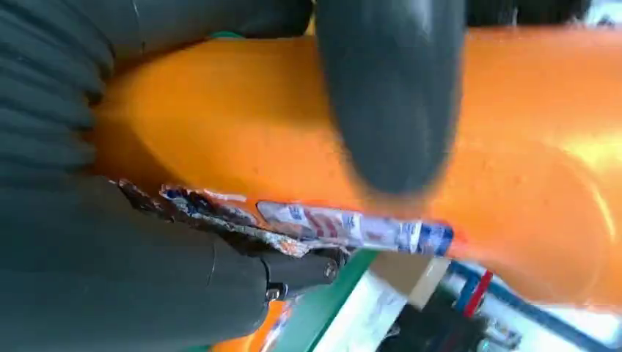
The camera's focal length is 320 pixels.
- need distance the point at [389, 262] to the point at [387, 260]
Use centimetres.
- The segment joining the point at [389, 262] and the point at [387, 260] has a length of 0.7 cm.
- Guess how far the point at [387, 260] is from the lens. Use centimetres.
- The point at [387, 260] sits 78.4 cm from the camera.
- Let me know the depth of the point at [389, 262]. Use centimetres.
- The point at [389, 262] is at a depth of 78.0 cm.
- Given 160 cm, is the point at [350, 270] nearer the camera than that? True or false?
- True
